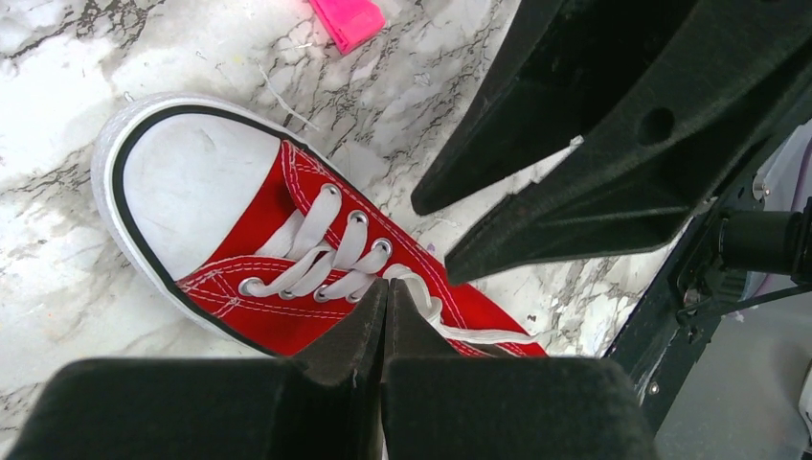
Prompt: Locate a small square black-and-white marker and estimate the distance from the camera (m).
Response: no small square black-and-white marker in this image

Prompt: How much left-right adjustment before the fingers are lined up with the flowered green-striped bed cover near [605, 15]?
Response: flowered green-striped bed cover not visible

